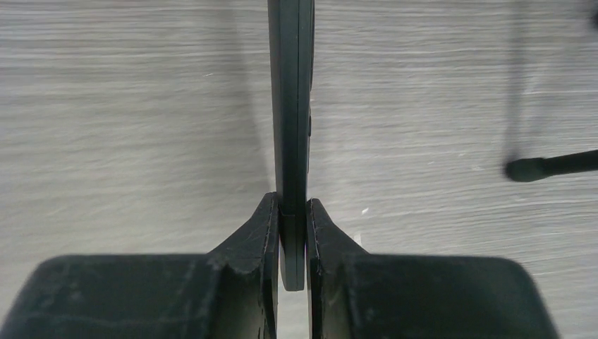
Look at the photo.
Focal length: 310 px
Now determine: the remote control at 290,106 or pixel 293,268, which is farther from the camera? It would be pixel 293,268.
At what distance from the camera does pixel 291,299 appear in millimetres? The camera is 232 mm from pixel 291,299.
Estimate, in the real 3D scene, the distance from pixel 337,60 to the remote control at 290,106. [millimetres] roughly 132 mm
Looking at this photo, what's the depth of pixel 442,212 in millimetres? It's about 240 mm away.
Depth reading at pixel 429,18 in millimetres? I'd estimate 213 mm.
